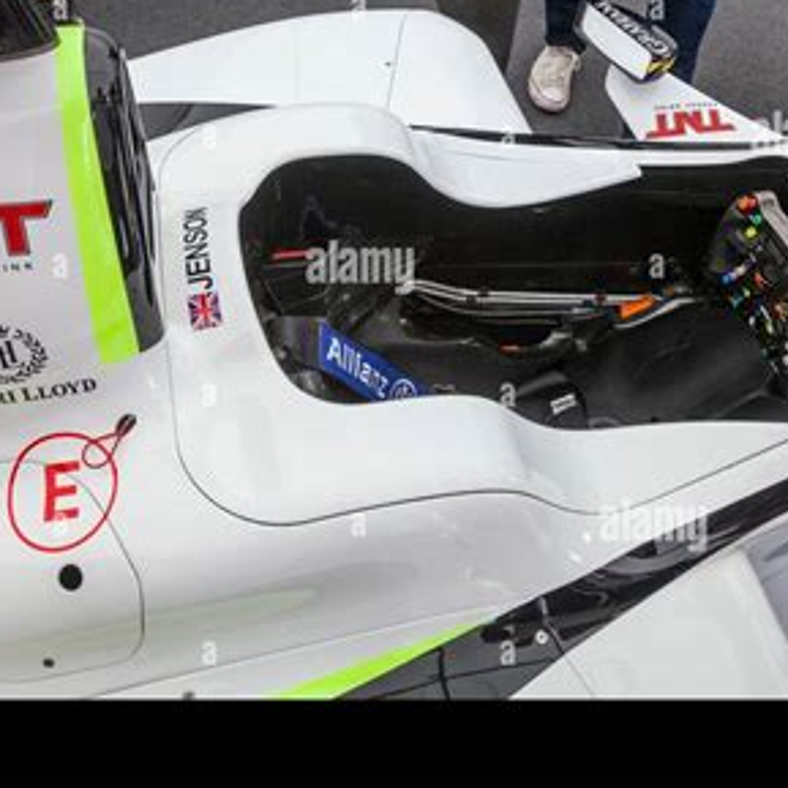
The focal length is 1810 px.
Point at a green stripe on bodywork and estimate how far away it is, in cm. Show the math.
Position in the image: (91, 208)
Opposite edges: (64, 28), (118, 361)
Size in the image = sqrt((118 - 64)**2 + (361 - 28)**2) = 337 px
Physical size ~ 35.8 cm
Depth = focal length * physical size / size in the image = 1810 * 35.8 / 337 = 192.3 cm
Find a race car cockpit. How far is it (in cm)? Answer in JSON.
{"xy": [587, 295], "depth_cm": 253.1}
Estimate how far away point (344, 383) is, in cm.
219.3
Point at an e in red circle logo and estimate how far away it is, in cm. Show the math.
Position in the image: (64, 489)
Opposite edges: (23, 541), (124, 418)
Size in the image = sqrt((124 - 23)**2 + (541 - 418)**2) = 159 px
Physical size ~ 17.9 cm
Depth = focal length * physical size / size in the image = 1810 * 17.9 / 159 = 203.8 cm
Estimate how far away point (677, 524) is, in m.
2.139
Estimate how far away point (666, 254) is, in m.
2.526
